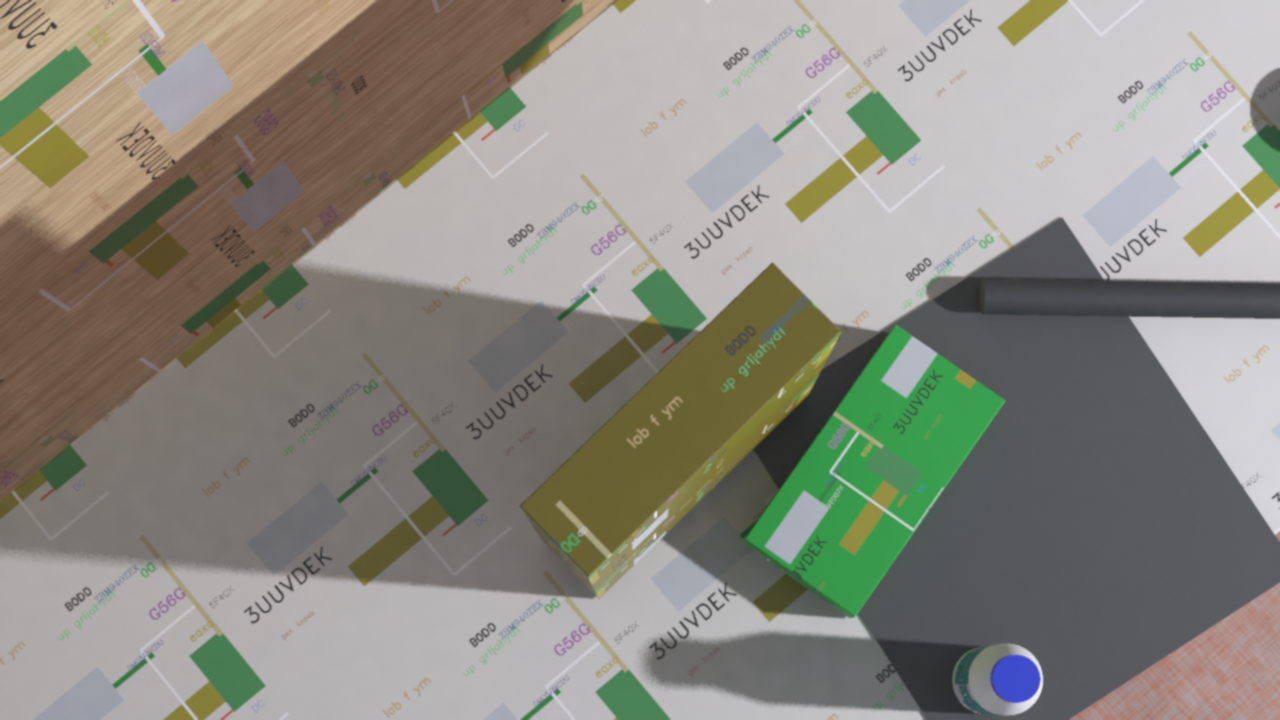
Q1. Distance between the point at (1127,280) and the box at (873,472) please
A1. About 23 cm.

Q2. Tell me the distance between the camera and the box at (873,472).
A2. About 169 cm.

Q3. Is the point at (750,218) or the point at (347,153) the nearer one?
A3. The point at (750,218).

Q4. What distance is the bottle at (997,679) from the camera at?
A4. About 157 cm.

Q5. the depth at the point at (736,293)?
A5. About 175 cm.

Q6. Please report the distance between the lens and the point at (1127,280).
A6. About 175 cm.

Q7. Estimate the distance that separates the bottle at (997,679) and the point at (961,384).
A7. About 22 cm.

